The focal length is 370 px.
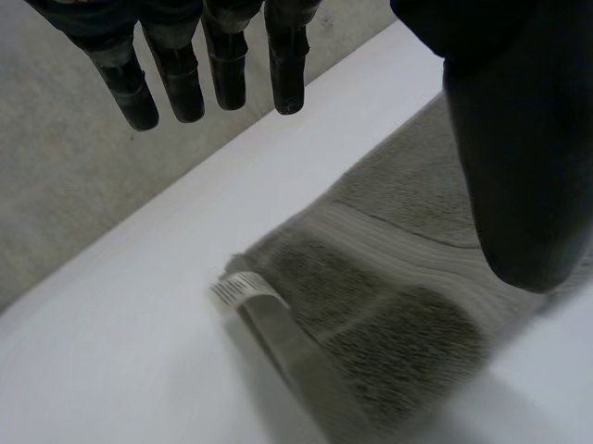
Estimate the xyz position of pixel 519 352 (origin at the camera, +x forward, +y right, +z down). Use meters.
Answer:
(0.161, 0.099, 0.057)

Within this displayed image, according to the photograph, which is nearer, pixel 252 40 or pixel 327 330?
pixel 327 330

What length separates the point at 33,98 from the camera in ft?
1.73

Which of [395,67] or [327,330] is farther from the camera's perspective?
[395,67]

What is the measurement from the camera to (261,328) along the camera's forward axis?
0.24m

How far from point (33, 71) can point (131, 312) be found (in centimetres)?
41.8

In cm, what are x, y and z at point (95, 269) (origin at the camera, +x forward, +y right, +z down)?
(47.7, -26.6, 5.9)

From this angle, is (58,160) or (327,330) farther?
(58,160)

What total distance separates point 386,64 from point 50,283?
0.62 metres

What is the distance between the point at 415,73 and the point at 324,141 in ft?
0.51

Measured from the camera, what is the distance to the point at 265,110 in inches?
27.22

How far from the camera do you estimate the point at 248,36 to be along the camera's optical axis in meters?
0.64

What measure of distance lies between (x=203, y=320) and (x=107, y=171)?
17.16 inches

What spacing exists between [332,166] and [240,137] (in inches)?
13.37

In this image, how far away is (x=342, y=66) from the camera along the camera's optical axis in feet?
2.27

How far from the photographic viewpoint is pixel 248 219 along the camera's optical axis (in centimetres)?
36.8

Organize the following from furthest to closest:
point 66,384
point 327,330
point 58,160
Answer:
point 58,160 > point 66,384 > point 327,330

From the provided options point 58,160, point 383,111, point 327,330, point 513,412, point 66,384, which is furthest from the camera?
point 58,160

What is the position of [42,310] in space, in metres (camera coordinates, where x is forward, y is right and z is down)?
(0.453, -0.321, 0.107)

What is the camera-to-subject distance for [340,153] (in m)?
0.38

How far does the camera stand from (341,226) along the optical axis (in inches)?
11.20

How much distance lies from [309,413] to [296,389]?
0.050ft

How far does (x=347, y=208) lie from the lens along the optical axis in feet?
0.98
